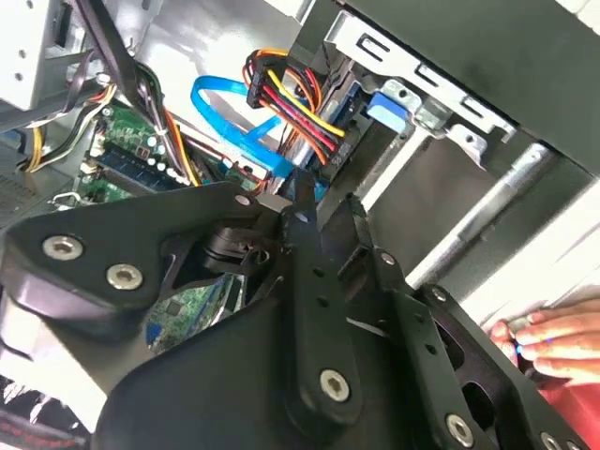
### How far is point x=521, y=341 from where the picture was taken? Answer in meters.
0.391

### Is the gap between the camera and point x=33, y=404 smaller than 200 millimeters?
no

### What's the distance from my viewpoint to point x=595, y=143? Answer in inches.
5.6

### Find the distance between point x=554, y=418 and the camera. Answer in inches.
3.4

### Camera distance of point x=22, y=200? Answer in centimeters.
30.5

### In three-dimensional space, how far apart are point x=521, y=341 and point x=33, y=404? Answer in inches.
18.7

